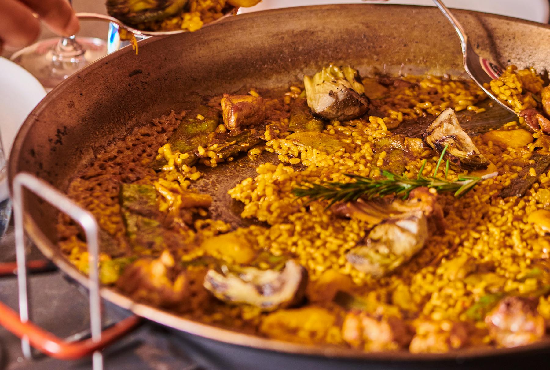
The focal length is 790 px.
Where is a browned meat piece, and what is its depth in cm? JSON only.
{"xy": [394, 208], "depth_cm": 39.4}
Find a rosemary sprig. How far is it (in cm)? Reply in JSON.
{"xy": [386, 186], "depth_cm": 39.2}
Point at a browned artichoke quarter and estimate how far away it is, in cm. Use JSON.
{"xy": [336, 93], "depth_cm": 47.0}
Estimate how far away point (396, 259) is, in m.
0.36
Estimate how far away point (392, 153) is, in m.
0.45
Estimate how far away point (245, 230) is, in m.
0.39
